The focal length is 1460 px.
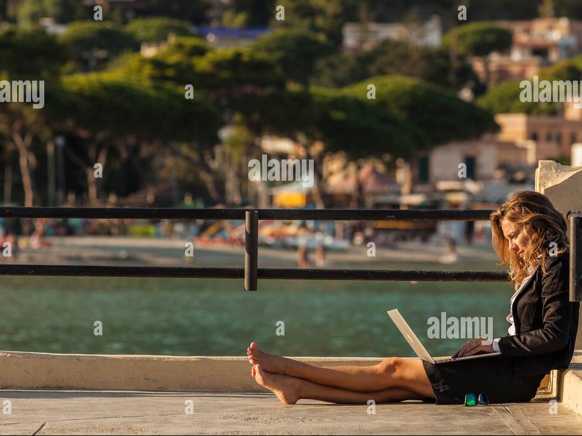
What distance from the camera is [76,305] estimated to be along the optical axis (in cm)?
4190

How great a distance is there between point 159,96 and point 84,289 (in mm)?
17682

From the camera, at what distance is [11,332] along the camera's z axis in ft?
109

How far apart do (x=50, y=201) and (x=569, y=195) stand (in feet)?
203

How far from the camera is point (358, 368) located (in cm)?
650

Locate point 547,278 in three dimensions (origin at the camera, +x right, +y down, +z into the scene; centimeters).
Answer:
(108, 26, 619)

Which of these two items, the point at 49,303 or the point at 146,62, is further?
the point at 146,62

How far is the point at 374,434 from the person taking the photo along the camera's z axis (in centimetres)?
570

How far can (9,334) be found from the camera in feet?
108

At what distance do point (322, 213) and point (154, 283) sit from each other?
44.1 meters

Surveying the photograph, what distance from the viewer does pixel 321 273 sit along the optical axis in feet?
23.5

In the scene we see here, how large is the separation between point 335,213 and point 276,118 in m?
61.5

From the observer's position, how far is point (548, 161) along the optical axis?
725cm

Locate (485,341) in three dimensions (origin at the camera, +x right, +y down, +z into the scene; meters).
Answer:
(0.84, 0.53, 6.33)

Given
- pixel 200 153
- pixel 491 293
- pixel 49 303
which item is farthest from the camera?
pixel 200 153

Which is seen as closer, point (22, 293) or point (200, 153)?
point (22, 293)

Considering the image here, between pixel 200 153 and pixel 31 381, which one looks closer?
pixel 31 381

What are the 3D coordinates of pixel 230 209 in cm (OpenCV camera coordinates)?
(-30, -4, 736)

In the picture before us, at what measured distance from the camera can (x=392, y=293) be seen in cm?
4978

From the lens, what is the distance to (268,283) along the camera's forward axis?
5359 centimetres

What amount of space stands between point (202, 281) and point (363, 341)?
18.9m

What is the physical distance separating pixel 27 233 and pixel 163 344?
3136 cm
